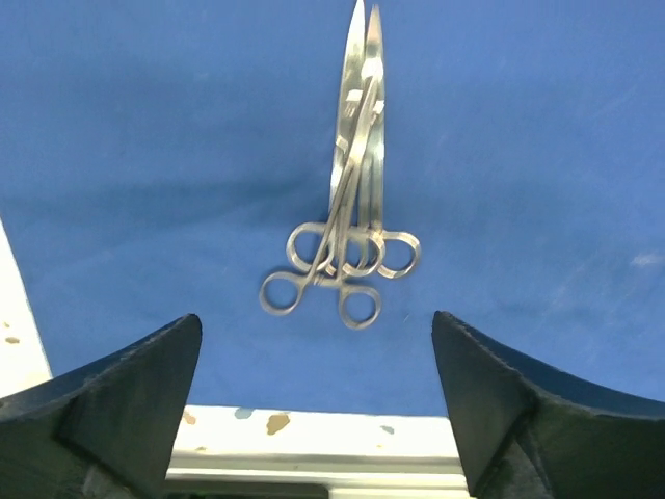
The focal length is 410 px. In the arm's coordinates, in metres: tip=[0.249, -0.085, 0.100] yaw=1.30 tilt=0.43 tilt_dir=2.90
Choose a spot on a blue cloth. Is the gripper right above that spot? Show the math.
Blue cloth: at (167, 127)
Where the gripper would land: (324, 238)
Error right in the image ≈ -0.078 m
Error up in the image ≈ 0.057 m
Image right, in the arm's axes = (cos(yaw), sin(yaw)) = (cos(1.30), sin(1.30)) = (0.267, 0.964)
Image up, in the arm's axes = (-sin(yaw), cos(yaw)) = (-0.964, 0.267)
Move = error right × image right + error up × image up = -0.078 × (0.267, 0.964) + 0.057 × (-0.964, 0.267) = (-0.076, -0.060) m
Target = tip + move = (0.249, -0.085) + (-0.076, -0.060) = (0.173, -0.145) m
Length of the move = √((-0.076)² + (-0.060)²) = 0.097 m
Lined up (within 0.02 m)? 0.097 ≥ 0.02, so no
